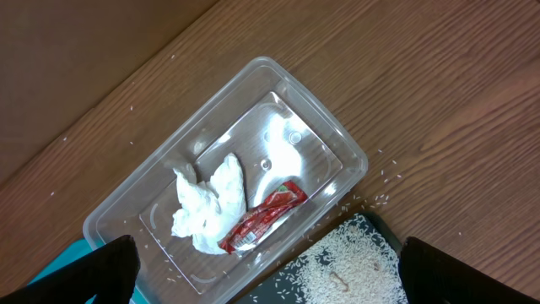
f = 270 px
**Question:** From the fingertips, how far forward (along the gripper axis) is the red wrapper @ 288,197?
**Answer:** approximately 10.0 in

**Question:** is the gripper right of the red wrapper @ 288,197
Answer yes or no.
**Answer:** no

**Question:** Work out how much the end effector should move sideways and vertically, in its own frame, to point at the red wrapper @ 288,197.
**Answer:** 1.1 in to the right and 5.9 in down

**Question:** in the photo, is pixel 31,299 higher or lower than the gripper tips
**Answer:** lower

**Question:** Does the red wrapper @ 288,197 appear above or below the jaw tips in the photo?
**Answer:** above

